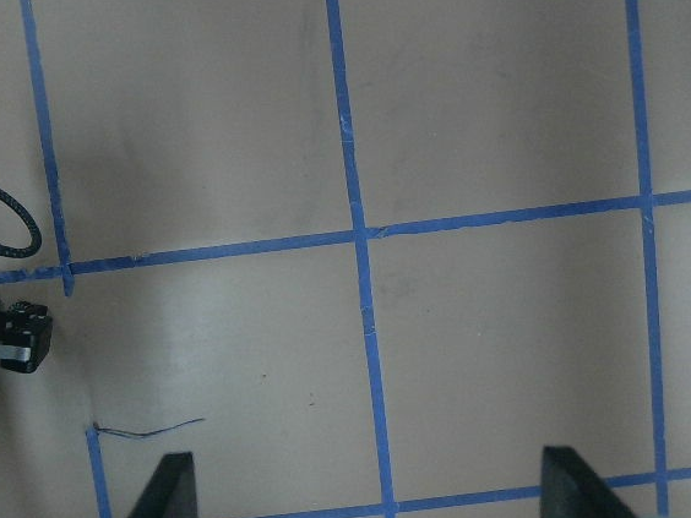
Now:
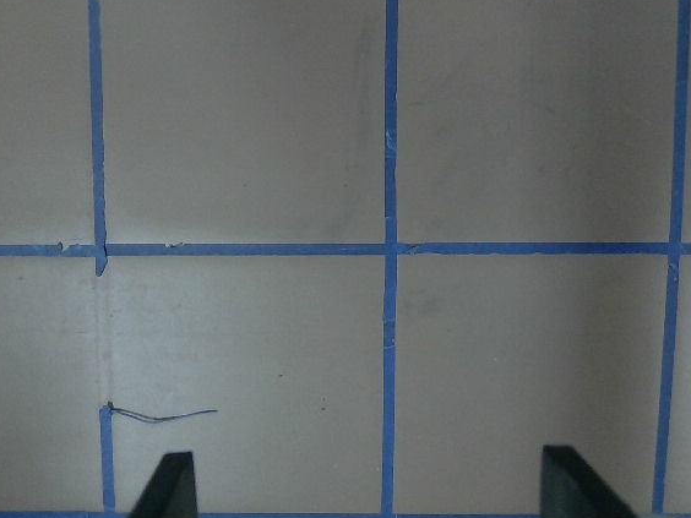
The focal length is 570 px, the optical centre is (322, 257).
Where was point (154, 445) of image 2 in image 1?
[145, 460]
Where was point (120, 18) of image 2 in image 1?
[57, 33]
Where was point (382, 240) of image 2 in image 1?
[350, 227]
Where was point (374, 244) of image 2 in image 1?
[342, 231]
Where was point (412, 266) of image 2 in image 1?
[383, 250]
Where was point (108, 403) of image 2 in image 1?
[93, 424]
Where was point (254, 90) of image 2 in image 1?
[201, 89]
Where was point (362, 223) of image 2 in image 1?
[327, 212]
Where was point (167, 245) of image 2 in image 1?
[133, 257]
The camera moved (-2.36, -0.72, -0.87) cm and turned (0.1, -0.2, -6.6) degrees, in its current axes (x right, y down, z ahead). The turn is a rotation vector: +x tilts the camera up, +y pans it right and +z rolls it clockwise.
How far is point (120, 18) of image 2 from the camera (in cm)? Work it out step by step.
Match in image 1: (57, 33)
Lens distortion: small
Without the rotation = (57, 33) rotated by (-0.1, 0.2, 6.6) degrees = (87, 6)
Parallax in x = 87 - 120 = -33 px
Pixels from centre = 87 - 322 = -235 px
Depth = (focal length * move right - pixels from centre * move ahead) / parallax = (570 * (-2.36) - (-235) * (-0.87)) / (-33) = (-1345.2 - 204.45) / (-33) = -1549.65 / (-33) = 47.0 cm
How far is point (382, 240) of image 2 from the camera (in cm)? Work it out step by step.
Match in image 1: (350, 227)
Lens distortion: small
Without the rotation = (350, 227) rotated by (-0.1, 0.2, 6.6) degrees = (355, 232)
Parallax in x = 355 - 382 = -27 px
Pixels from centre = 355 - 322 = 33 px
Depth = (focal length * move right - pixels from centre * move ahead) / parallax = (570 * (-2.36) - 33 * (-0.87)) / (-27) = (-1345.2 - (-28.71)) / (-27) = -1316.49 / (-27) = 48.8 cm
